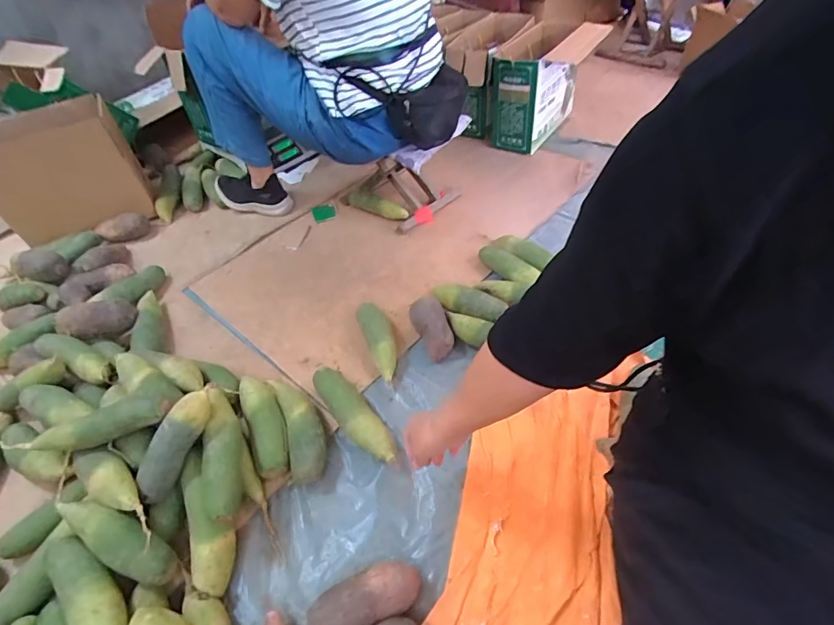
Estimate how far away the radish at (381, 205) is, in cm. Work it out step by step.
Opposite edges: (348, 195), (409, 216)
Real size ≈ 17.8 cm
Size in pixels = √((409 − 348)² + (216 − 195)²) = 65 px
Focal length ≈ 430 px
Distance from the camera = focal length × real size / size in pixels = 430 × 17.8 / 65 = 117.8 cm
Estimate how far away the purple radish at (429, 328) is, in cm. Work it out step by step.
Opposite edges: (418, 299), (448, 355)
Real size ≈ 12.6 cm
Size in pixels = √((448 − 418)² + (355 − 299)²) = 64 px
Distance from the camera = focal length × real size / size in pixels = 430 × 12.6 / 64 = 84.7 cm
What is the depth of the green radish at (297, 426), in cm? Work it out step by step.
Opposite edges: (287, 383), (311, 482)
Real size ≈ 17.8 cm
Size in pixels = √((311 − 287)² + (482 − 383)²) = 102 px
Distance from the camera = focal length × real size / size in pixels = 430 × 17.8 / 102 = 75.0 cm
